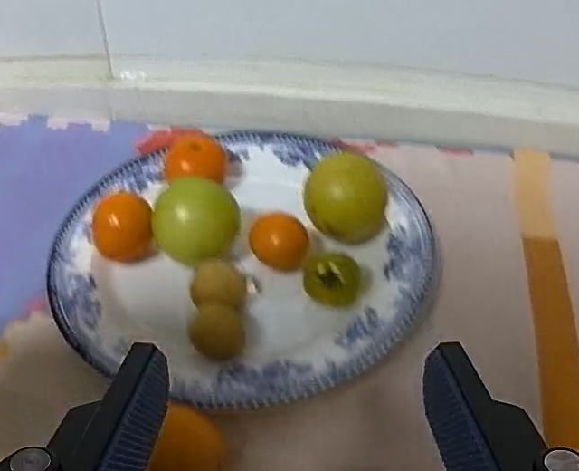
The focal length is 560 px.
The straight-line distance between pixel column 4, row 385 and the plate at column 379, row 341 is 19.0 cm.
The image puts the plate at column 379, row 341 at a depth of 25.5 cm.
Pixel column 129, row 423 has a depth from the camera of 9.5 cm.
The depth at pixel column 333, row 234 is 30.6 cm.
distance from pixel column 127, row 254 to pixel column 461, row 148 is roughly 23.4 cm
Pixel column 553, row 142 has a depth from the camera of 35.5 cm.
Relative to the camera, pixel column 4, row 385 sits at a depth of 25.3 cm.
